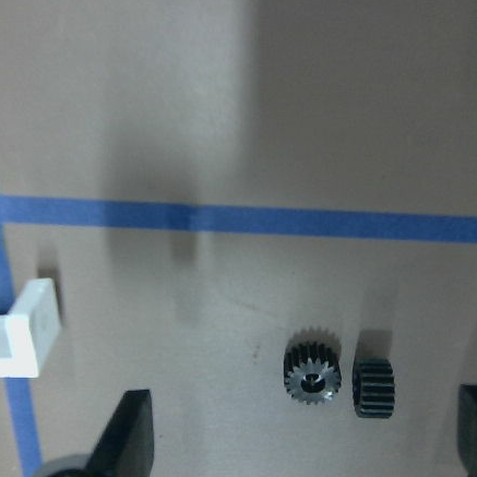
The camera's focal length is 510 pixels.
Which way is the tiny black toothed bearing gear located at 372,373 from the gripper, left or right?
Right.
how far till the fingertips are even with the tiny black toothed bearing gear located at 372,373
3cm.
